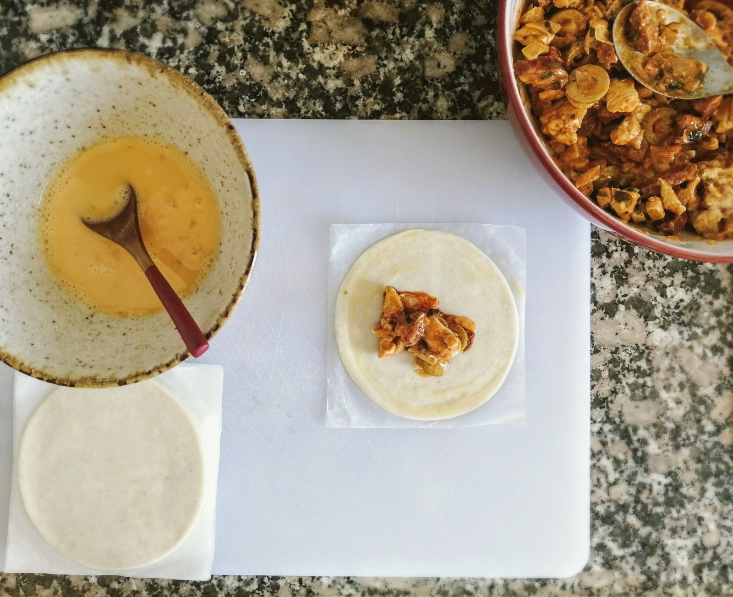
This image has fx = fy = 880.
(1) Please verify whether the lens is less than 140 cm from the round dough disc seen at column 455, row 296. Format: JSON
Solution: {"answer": true}
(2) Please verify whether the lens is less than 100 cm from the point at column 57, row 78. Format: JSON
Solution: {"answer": true}
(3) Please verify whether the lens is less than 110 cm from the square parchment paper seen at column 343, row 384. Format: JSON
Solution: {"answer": true}
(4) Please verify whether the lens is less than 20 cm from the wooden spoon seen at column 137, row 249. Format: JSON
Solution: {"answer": false}
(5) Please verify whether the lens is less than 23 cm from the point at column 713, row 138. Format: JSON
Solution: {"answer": false}
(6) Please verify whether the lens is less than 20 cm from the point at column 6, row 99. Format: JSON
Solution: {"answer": false}
